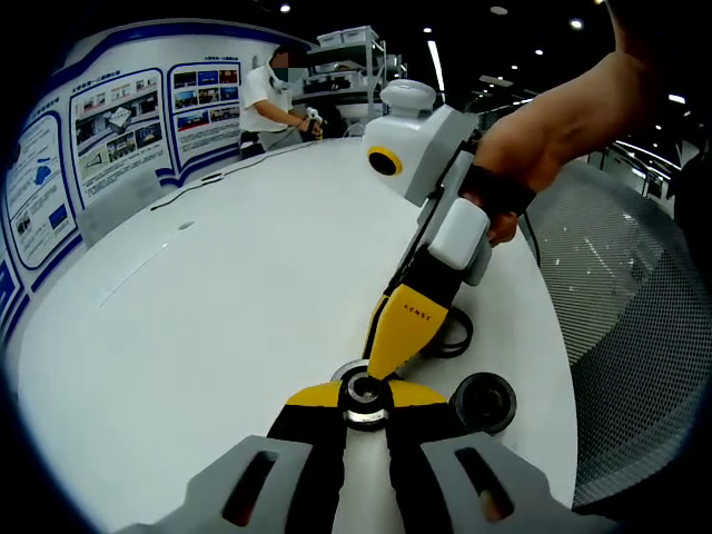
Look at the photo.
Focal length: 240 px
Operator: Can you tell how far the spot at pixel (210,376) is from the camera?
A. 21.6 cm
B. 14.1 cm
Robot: B
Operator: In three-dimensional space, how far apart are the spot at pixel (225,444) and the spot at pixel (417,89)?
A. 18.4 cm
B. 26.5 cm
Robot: B
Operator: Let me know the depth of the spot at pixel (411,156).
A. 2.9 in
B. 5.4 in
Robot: B
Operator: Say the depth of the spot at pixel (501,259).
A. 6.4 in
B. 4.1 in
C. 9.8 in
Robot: C
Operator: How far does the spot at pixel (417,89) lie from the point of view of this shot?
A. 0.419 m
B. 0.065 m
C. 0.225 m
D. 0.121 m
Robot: D
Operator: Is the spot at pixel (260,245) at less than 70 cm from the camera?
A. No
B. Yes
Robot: B
